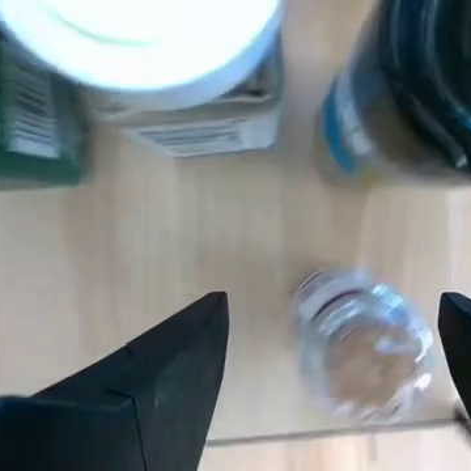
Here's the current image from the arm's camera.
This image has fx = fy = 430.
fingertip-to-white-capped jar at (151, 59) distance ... 7.3 cm
